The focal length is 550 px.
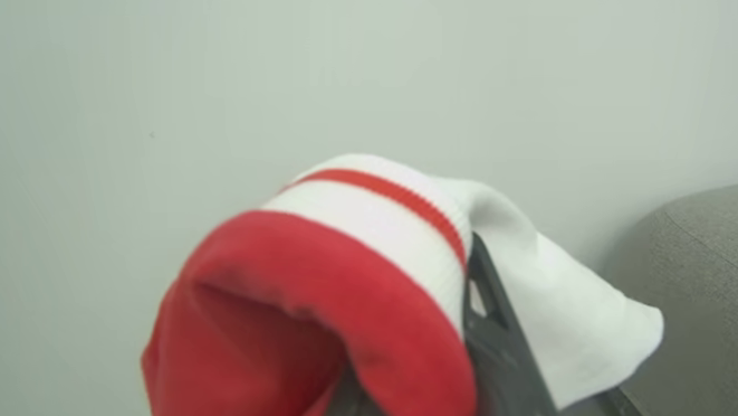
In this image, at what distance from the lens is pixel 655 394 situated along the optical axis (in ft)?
1.800

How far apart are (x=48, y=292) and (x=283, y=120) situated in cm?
27.2

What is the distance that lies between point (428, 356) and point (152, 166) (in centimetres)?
48.0

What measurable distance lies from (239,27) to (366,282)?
441 mm

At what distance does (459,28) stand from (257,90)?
0.196 metres

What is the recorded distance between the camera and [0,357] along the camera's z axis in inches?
21.56

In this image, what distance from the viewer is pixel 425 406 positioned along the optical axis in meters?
0.068

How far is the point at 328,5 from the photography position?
0.476m

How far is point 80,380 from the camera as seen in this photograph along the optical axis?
58.1cm

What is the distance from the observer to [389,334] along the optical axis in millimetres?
70

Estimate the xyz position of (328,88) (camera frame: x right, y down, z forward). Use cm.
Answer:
(-3.4, -11.0, 50.9)

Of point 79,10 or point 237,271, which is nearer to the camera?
point 237,271

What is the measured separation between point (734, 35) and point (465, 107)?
13.39 inches

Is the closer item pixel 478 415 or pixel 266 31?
pixel 478 415

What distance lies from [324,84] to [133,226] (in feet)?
0.721

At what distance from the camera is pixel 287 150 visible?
52.6cm

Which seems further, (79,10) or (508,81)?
(508,81)

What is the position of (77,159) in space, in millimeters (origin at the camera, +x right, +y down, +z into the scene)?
(-244, -41, 486)

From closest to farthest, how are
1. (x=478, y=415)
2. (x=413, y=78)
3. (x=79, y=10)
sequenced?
1. (x=478, y=415)
2. (x=79, y=10)
3. (x=413, y=78)

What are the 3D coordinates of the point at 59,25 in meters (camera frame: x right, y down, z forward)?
(-0.234, -0.140, 0.439)

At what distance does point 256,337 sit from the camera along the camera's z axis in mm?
87

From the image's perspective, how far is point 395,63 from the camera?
512 mm

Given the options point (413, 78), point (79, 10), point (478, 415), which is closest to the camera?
point (478, 415)
